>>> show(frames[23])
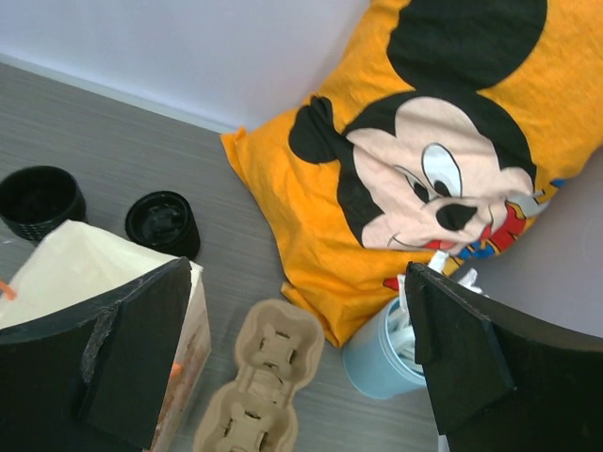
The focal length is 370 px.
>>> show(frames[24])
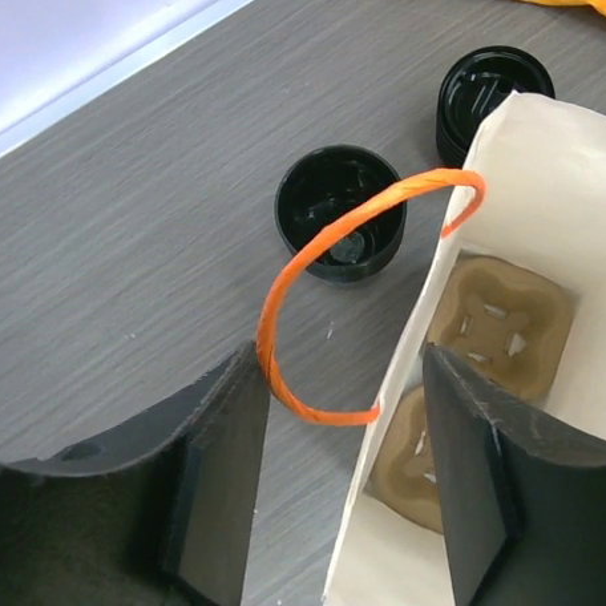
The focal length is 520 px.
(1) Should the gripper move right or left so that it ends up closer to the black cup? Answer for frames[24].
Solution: right
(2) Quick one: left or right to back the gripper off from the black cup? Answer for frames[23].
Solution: right
